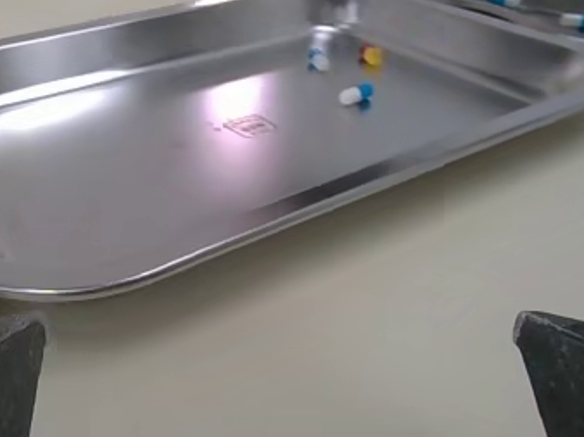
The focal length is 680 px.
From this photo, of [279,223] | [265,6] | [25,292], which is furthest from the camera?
[265,6]

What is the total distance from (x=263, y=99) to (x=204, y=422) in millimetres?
198

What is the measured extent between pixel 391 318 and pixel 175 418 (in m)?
0.069

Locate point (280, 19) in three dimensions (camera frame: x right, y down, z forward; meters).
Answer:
(-0.007, -0.114, 0.403)

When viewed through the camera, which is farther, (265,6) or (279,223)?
(265,6)

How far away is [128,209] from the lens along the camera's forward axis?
237 mm

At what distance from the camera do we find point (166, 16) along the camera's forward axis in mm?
359

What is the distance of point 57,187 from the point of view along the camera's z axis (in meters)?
0.249

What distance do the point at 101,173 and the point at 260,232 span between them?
98mm

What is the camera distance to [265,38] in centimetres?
39.6

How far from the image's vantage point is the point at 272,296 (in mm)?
202

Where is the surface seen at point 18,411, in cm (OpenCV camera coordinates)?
(-3.7, 2.6, 8.7)

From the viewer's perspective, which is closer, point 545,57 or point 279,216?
point 279,216

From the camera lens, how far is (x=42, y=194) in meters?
0.244

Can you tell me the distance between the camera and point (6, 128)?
0.288 m

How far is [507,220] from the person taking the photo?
242 mm

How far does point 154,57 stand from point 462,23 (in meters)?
0.159

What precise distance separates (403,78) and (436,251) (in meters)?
0.153

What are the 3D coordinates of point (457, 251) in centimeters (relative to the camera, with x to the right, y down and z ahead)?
(5.3, 1.1, 22.5)

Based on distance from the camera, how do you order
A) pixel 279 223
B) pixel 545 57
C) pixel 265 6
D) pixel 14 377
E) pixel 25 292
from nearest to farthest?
1. pixel 14 377
2. pixel 25 292
3. pixel 279 223
4. pixel 545 57
5. pixel 265 6

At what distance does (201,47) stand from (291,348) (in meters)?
0.233

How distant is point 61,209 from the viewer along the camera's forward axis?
0.774 ft

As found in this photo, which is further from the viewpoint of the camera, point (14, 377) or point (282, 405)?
point (282, 405)
